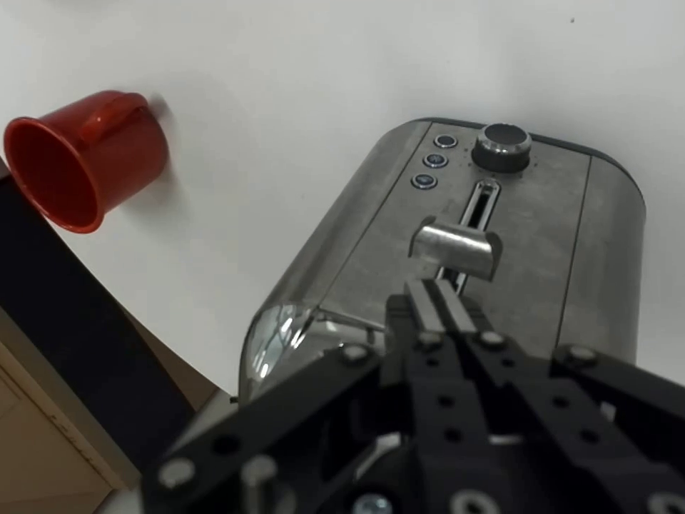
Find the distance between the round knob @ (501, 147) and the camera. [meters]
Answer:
About 0.248 meters.
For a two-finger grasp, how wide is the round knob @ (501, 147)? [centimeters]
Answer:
Something like 2.6 centimeters.
